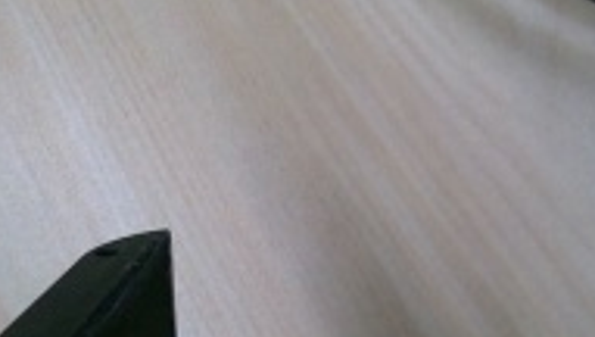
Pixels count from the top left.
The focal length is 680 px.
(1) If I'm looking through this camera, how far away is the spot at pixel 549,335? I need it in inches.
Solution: 5.5
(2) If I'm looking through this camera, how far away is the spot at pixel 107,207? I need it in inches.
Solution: 6.4
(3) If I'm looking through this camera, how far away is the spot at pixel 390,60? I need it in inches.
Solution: 6.2
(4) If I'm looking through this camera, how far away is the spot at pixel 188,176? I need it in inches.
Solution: 6.3
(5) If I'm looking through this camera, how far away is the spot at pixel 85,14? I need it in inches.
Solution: 6.8
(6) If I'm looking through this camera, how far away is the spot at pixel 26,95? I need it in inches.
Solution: 6.7
